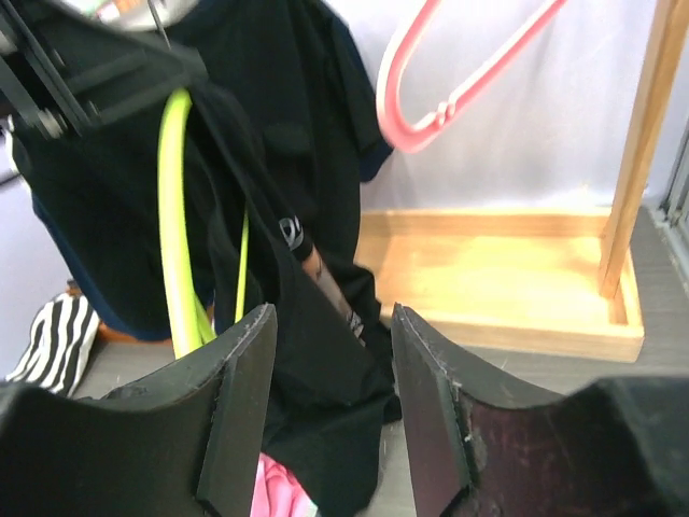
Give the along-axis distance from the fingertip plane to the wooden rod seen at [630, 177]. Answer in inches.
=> around 10.6 in
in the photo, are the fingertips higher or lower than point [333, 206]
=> lower
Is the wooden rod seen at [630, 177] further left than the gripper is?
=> no
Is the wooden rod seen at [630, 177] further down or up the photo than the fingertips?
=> up
